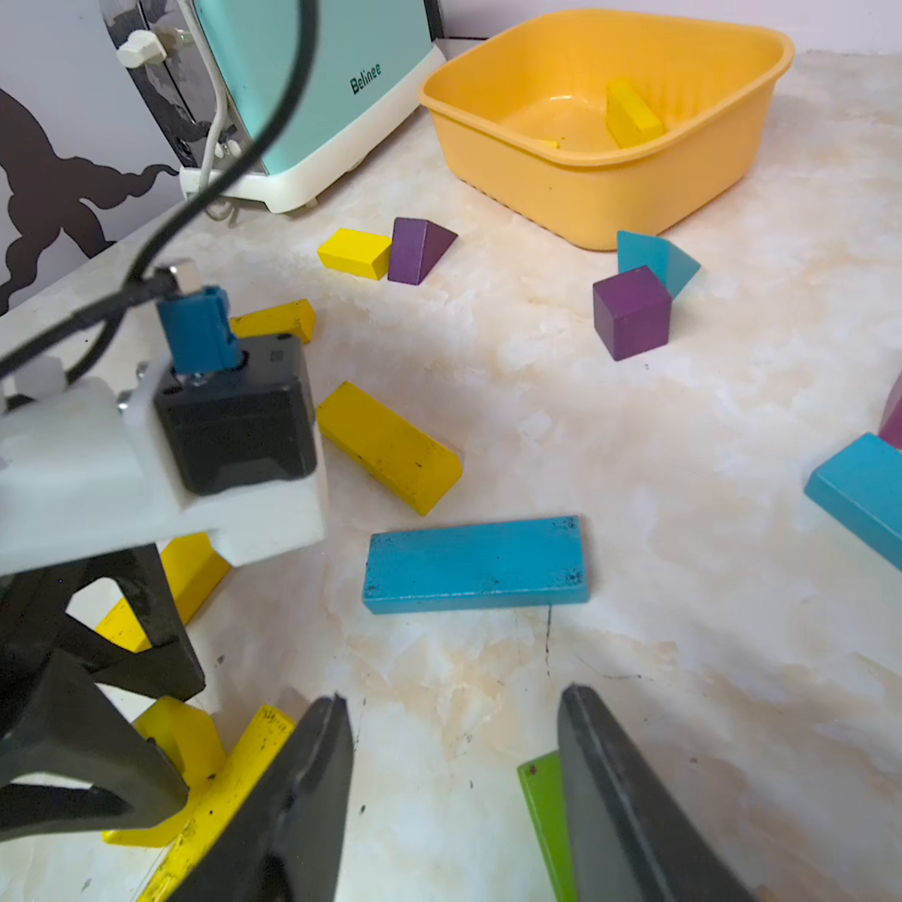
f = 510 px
In the photo, do the fingertips sit to the right or to the left of the yellow block @ (374,437)?
Answer:
right
Horizontally in the frame, is the blue bar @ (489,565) to the right or left of the hand?
Answer:
right
